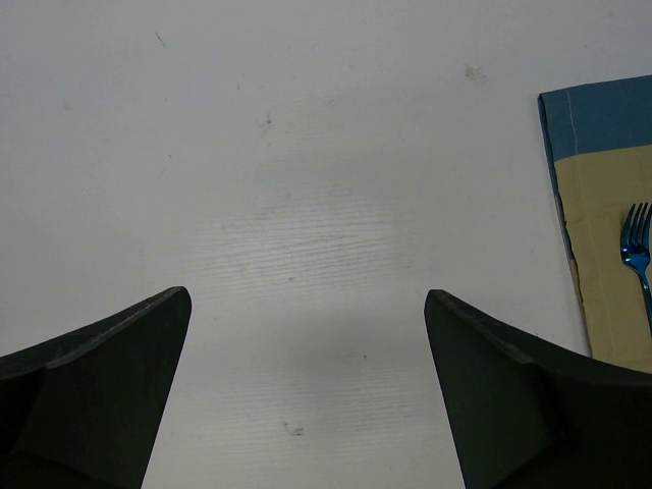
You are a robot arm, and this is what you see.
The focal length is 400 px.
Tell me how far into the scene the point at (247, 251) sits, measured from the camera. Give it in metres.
approximately 0.352 metres

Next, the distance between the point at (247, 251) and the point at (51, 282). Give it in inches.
approximately 7.1 inches

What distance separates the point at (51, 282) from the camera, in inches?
approximately 14.0 inches

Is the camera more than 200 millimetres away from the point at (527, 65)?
yes

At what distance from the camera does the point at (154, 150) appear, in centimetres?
approximately 36.3 centimetres

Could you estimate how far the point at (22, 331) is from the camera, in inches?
approximately 13.8 inches

